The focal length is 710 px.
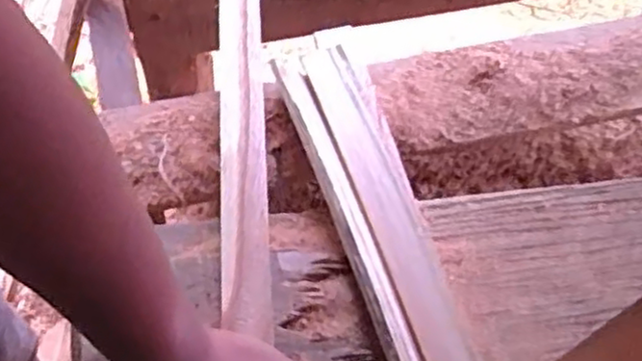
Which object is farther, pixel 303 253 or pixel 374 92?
pixel 374 92

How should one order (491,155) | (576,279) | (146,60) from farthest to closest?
(491,155)
(146,60)
(576,279)

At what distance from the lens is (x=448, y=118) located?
0.608 metres

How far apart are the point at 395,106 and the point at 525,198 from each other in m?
0.129

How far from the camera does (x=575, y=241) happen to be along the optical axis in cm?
57.1

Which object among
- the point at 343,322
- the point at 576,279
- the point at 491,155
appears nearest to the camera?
the point at 343,322

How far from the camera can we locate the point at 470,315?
53.7cm

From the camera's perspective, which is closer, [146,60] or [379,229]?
[379,229]

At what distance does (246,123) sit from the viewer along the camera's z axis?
1.831 feet

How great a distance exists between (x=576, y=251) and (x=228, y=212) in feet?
0.889

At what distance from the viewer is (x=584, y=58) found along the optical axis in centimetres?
63.9

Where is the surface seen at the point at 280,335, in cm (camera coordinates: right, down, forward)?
(-2.8, 10.7, 48.9)

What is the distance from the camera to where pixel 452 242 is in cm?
55.9

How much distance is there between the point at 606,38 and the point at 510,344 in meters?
0.298

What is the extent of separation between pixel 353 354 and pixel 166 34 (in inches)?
16.37

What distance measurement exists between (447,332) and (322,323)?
3.45 inches

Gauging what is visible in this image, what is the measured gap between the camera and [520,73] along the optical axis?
2.063 ft

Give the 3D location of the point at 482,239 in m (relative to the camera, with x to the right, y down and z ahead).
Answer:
(0.125, 0.046, 0.564)

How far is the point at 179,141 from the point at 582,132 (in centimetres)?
57.8

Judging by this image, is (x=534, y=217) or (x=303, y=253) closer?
(x=303, y=253)

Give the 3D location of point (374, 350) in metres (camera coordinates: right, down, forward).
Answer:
(0.037, 0.117, 0.493)

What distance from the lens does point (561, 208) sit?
58.3 centimetres

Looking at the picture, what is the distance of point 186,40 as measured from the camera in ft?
2.486
